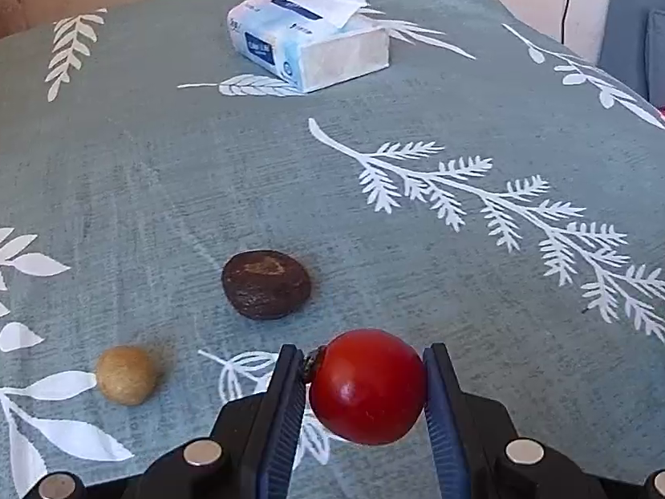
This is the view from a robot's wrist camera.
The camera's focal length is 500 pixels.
Please work out how wide the dark brown fruit at column 266, row 284 is. Use m. No need to be exact. Number only.

0.04

Report the point-to-point distance between the red tomato at column 366, row 386 and the tissue box at column 309, row 41. Use m. No need to be exact. Number only.

0.31

How much is the distance from the small tan fruit at column 126, row 374 to the dark brown fruit at column 266, row 284? Use m. No need to be exact. Number only.

0.07

